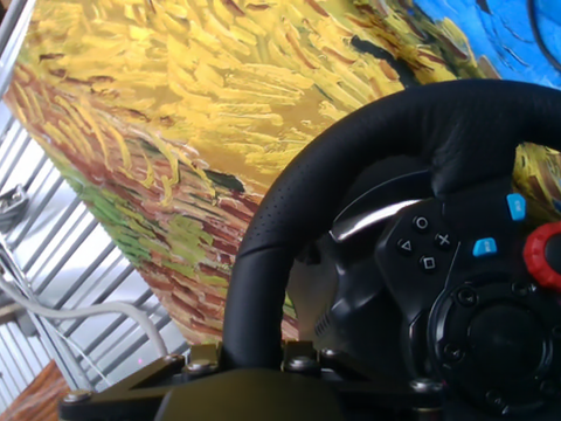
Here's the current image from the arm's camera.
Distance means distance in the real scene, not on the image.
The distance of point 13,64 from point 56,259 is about 27 centimetres.
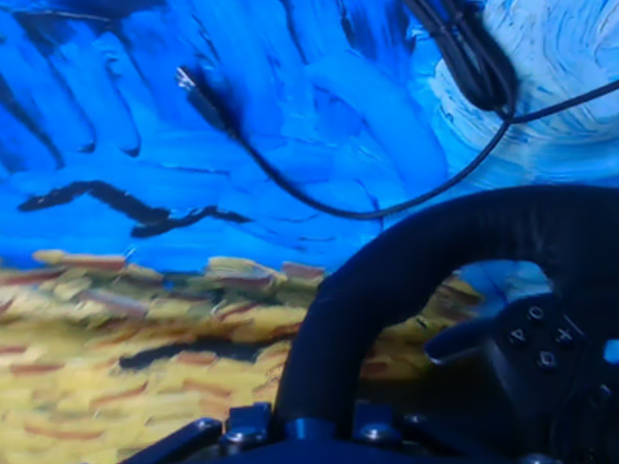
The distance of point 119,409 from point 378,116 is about 21 centimetres.
